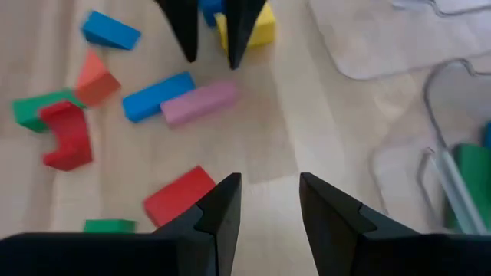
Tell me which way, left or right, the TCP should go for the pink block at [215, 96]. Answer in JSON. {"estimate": "left"}
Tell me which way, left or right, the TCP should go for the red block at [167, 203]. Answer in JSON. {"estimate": "left"}
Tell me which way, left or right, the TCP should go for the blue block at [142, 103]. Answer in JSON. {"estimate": "left"}
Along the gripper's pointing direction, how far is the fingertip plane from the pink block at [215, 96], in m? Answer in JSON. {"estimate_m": 0.153}
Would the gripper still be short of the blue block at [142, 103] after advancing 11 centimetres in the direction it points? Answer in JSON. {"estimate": true}
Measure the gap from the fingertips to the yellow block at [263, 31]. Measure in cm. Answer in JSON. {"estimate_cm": 21.1}
